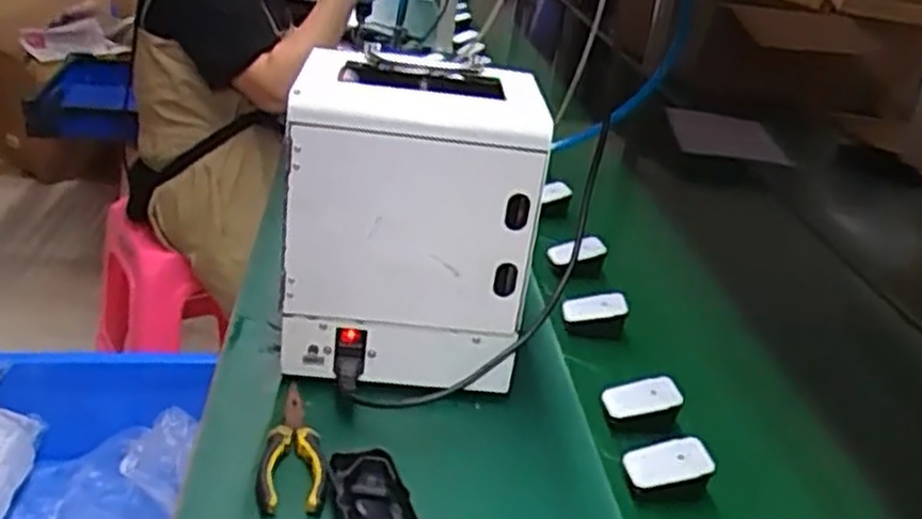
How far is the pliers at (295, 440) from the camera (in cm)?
69.6
